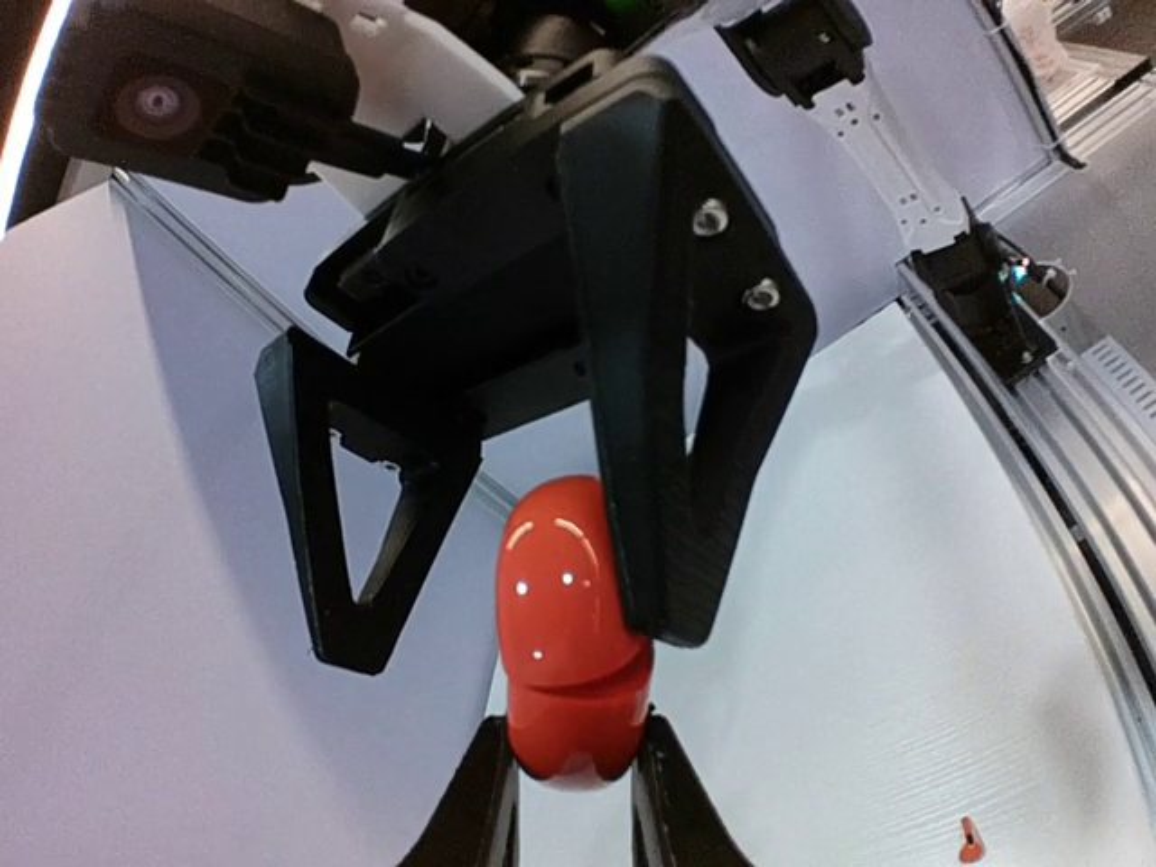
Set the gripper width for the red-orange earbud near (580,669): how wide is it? Around 0.016 metres across.
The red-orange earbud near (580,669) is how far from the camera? The red-orange earbud near (580,669) sits about 0.072 metres away.
